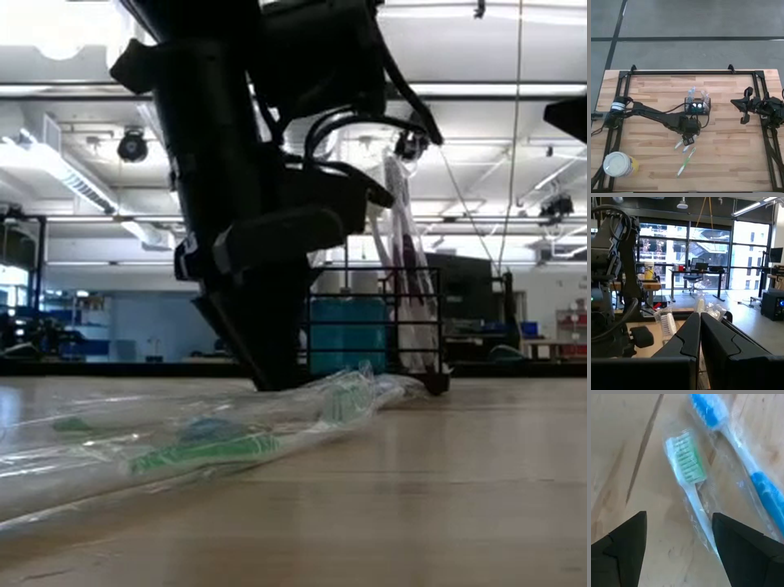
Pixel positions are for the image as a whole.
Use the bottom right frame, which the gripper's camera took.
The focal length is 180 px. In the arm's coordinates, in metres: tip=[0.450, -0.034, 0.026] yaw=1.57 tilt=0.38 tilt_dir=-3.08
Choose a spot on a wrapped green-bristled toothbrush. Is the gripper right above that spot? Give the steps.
Wrapped green-bristled toothbrush: at (688, 469)
Going straight down, the gripper lands at: (679, 516)
Gap right in the image ≈ 0.005 m
Gap up in the image ≈ 0.031 m
Image right, in the arm's axes = (cos(yaw), sin(yaw)) = (cos(1.57), sin(1.57)) = (0.001, 1.000)
Image up, in the arm's axes = (-sin(yaw), cos(yaw)) = (-1.000, 0.001)
Move = gap right × image right + gap up × image up = 0.005 × (0.001, 1.000) + 0.031 × (-1.000, 0.001) = (-0.031, 0.005) m
Target = tip + move = (0.450, -0.034) + (-0.031, 0.005) = (0.419, -0.029) m
Distance to move = √((-0.031)² + 0.005²) = 0.031 m
Lined up (within 0.02 m)? 0.031 ≥ 0.02, so no
